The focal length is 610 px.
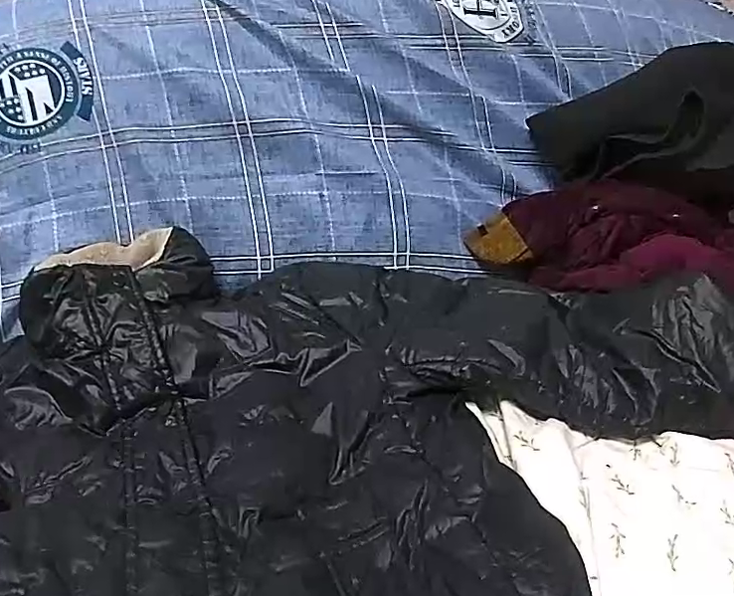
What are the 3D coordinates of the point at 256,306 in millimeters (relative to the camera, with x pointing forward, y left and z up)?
(548, 100, -8)

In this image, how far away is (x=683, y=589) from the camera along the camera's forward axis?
1.145 ft

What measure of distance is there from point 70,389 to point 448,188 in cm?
47.8

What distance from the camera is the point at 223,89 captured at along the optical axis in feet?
2.164

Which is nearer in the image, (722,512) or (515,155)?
(722,512)

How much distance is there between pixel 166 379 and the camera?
1.594ft

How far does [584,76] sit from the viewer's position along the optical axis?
2.539ft

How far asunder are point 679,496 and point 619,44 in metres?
0.651

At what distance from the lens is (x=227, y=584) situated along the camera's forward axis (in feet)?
0.998

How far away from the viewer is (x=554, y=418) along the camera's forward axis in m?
0.466

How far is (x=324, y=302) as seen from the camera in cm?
55.5

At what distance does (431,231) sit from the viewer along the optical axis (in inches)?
28.11

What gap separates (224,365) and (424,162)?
14.15 inches

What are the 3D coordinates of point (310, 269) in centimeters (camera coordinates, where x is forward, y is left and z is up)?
(59.5, 5.4, 2.8)

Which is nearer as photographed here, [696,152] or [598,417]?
[598,417]

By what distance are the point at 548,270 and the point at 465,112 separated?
21.0cm

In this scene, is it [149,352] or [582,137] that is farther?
[582,137]

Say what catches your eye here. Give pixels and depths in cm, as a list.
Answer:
- big blue plaid pillow (247, 130): 66.6 cm
- white floral bedsheet (724, 568): 36.1 cm
- shiny black puffer jacket (197, 528): 33.8 cm
